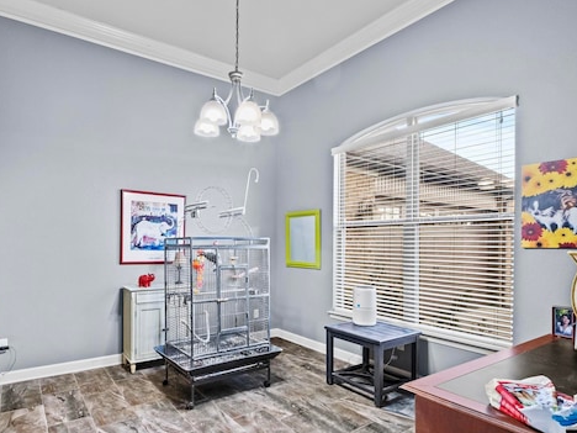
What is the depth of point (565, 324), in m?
2.305
